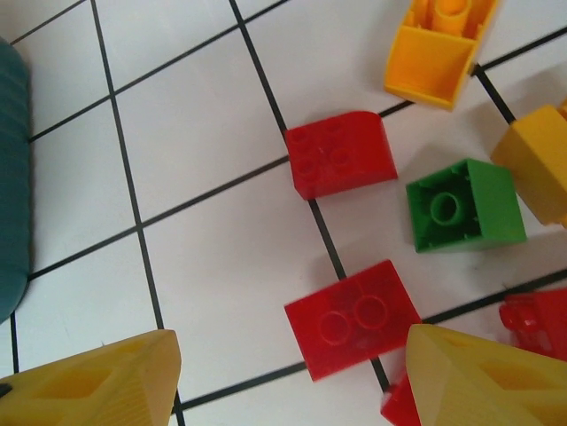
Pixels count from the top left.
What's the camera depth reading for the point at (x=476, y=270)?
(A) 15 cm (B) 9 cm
A
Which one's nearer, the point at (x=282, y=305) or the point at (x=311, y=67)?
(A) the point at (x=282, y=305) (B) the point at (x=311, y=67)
A
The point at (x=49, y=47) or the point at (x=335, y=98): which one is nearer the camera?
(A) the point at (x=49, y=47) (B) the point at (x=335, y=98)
B
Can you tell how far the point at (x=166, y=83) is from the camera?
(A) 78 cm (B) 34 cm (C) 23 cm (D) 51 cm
C
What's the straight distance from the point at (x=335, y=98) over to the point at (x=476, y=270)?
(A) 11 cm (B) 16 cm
A
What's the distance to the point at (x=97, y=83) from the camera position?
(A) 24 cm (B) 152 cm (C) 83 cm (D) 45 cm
A
